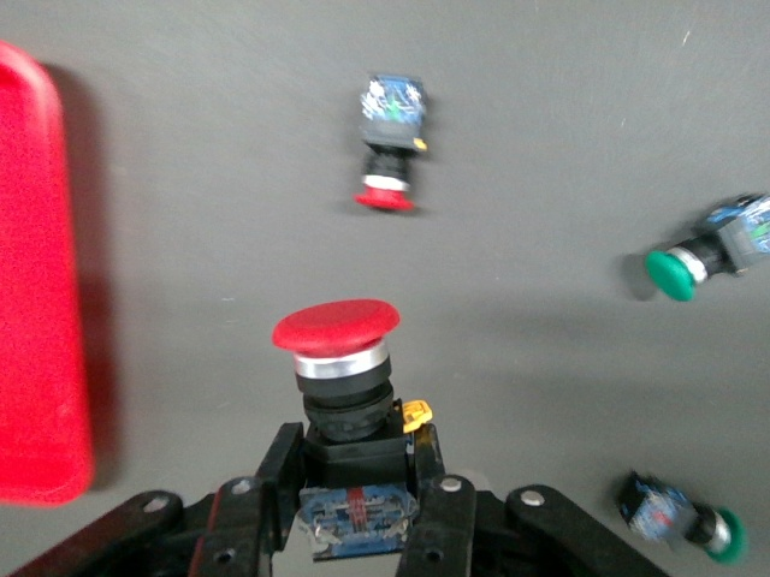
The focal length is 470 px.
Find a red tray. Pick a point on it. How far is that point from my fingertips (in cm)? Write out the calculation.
Where the fingertips would meet: at (359, 469), depth ≈ 16.4 cm
Red tray: at (46, 465), depth ≈ 36.6 cm
Ahead = object depth - fingertip depth = 36.6 - 16.4 = 20.2 cm
Right of the fingertips ≈ -26.1 cm
Down from the fingertips ≈ 7.4 cm
Distance = √(ahead² + right² + down²) = √(20.2² + (-26.1)² + 7.4²) = 33.8 cm
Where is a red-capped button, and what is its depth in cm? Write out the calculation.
Position in the image: (330, 329)
Edges: (272, 338), (398, 320)
Span in pixels = √((398 - 272)² + (338 - 320)²) = 127 px
True span ≈ 4.0 cm
Distance from the camera = focal length × true span / span in pixels = 470 × 4.0 / 127 = 14.8 cm
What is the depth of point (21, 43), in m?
0.301
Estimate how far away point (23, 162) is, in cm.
31.5
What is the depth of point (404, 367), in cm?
33.9
